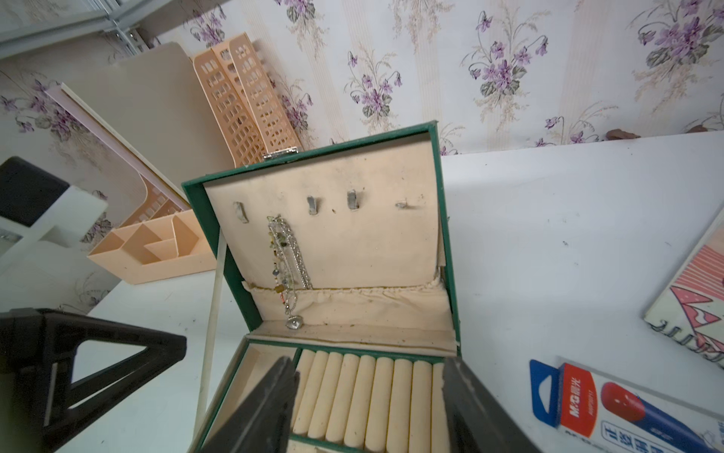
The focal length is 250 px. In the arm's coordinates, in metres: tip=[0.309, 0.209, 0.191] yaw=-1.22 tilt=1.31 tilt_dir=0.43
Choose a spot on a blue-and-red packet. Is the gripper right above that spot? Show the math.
Blue-and-red packet: at (611, 408)
Spot straight below the gripper: (420, 444)
Error right in the image ≈ 0.143 m
Error up in the image ≈ 0.020 m
Image right, in the arm's axes = (cos(yaw), sin(yaw)) = (cos(-1.22), sin(-1.22)) = (0.344, -0.939)
Image up, in the arm's axes = (-sin(yaw), cos(yaw)) = (0.939, 0.344)
Move = error right × image right + error up × image up = 0.143 × (0.344, -0.939) + 0.020 × (0.939, 0.344) = (0.068, -0.127) m
Target = tip + move = (0.309, 0.209) + (0.068, -0.127) = (0.377, 0.082) m
Length of the move = √(0.068² + (-0.127)²) = 0.144 m
Lined up (within 0.02 m)? 0.144 ≥ 0.02, so no
